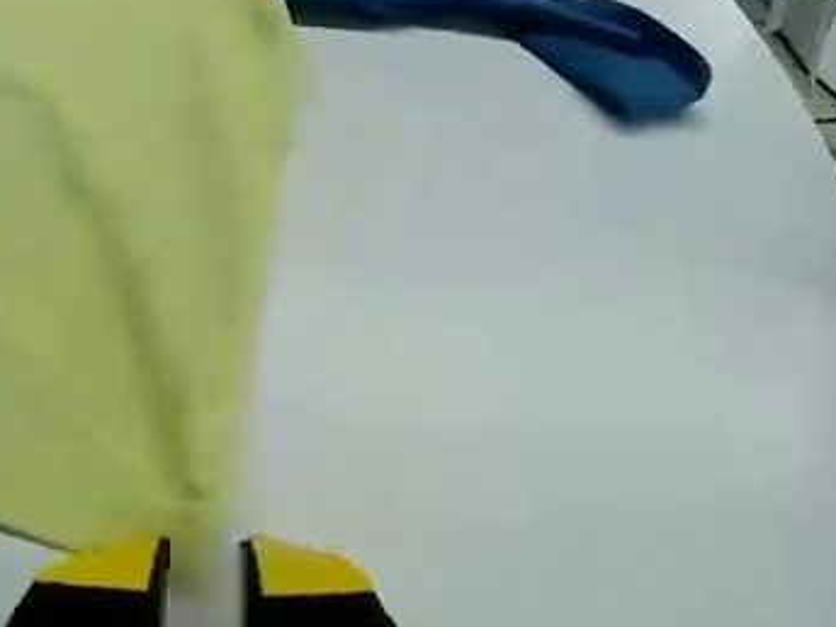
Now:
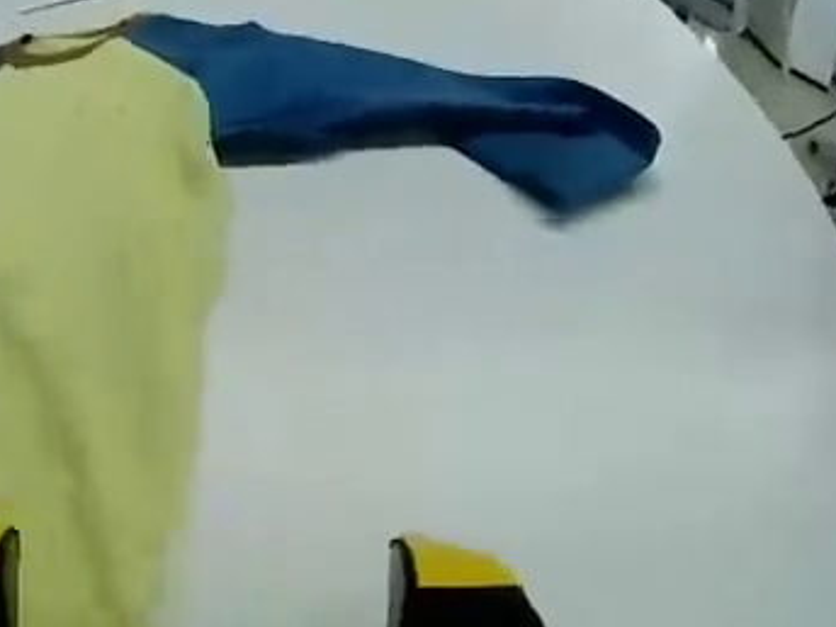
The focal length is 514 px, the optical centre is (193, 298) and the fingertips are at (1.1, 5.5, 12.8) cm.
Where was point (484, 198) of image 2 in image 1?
[548, 94]
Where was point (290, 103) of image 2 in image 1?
out of view
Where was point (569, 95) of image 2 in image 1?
[626, 20]
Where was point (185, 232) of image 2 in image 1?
[261, 77]
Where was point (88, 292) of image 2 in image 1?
[152, 126]
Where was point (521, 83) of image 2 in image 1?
[581, 1]
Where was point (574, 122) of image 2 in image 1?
[631, 43]
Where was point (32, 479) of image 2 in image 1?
[85, 311]
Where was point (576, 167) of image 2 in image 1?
[634, 83]
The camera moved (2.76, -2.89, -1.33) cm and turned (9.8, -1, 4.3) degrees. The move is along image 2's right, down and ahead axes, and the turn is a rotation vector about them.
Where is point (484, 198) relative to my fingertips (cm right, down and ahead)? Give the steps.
In image 1: (548, 94)
Lens distortion: too large to triangulate
Depth by eye ≈ 20.3 cm
Right of the camera ≈ 13.2 cm
Down from the camera ≈ -4.6 cm
Offset = (right, down, depth) - fingertips = (13.2, -4.6, 20.3) - (1.1, 5.5, 12.8) = (12.1, -10.1, 7.5) cm
Between the fingers? no
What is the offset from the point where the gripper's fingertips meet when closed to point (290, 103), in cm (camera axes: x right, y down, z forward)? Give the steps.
In image 1: out of view, so can't triangulate
Depth by eye ≈ 25.8 cm
Right of the camera ≈ 5.2 cm
Down from the camera ≈ -10.5 cm
Offset = (right, down, depth) - fingertips = (5.2, -10.5, 25.8) - (1.1, 5.5, 12.8) = (4.1, -16.0, 13.0) cm
Between the fingers? no
